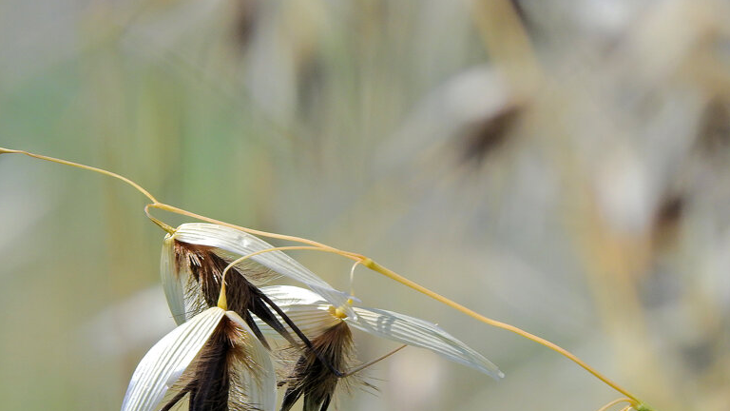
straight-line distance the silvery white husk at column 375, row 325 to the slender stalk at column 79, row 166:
4.0 centimeters.
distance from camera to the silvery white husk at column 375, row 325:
11.5 centimeters.
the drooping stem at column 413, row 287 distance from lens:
11.2 centimeters.
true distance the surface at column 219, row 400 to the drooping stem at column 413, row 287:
2.7 centimeters.
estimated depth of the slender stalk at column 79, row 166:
11.1 centimeters.
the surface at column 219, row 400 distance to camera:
11.3 centimeters.
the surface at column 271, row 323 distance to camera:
11.6 centimeters.
